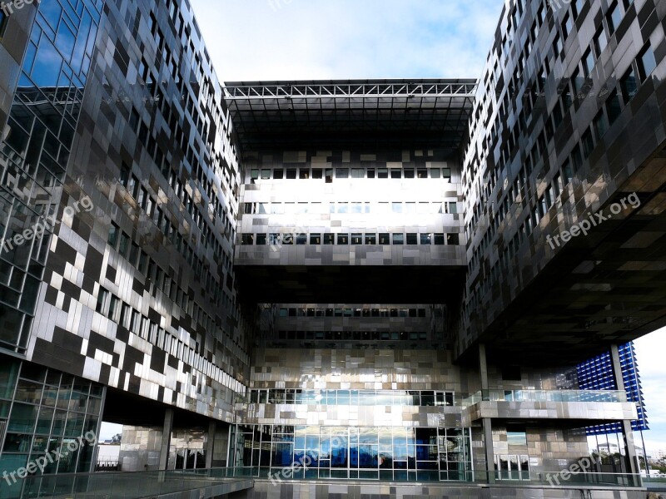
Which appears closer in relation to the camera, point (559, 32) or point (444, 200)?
point (559, 32)

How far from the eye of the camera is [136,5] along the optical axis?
99.5 feet

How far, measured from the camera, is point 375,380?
5797 cm

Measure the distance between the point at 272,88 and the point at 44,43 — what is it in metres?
33.5

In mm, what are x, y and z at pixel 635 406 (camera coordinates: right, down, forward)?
(24256, 12578, 43781)

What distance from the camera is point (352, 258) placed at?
169 feet

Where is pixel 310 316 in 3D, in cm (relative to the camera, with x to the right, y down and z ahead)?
(-261, 794, 6469)

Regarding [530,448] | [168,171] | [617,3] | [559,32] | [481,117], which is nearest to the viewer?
[617,3]

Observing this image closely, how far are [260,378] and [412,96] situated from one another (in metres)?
33.4

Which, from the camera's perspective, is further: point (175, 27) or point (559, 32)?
point (175, 27)

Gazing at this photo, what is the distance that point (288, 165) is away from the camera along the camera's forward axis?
57.3 m

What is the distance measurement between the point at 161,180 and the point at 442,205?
29.5m

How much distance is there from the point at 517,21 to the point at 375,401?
38247mm

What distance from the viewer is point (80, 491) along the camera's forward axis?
18141 mm

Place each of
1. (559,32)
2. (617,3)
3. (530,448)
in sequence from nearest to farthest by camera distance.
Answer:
(617,3) < (559,32) < (530,448)

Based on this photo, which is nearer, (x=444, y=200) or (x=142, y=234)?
(x=142, y=234)

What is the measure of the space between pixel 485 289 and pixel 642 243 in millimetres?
17841

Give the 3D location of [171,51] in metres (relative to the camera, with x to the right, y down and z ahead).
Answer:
(-10.65, -13.13, 36.12)

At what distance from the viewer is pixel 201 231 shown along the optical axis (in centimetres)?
4275

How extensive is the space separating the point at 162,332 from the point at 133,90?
1455 cm

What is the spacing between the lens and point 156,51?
33.2 m

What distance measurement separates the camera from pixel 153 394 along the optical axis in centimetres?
3206

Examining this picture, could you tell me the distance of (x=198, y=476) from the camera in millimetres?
30203
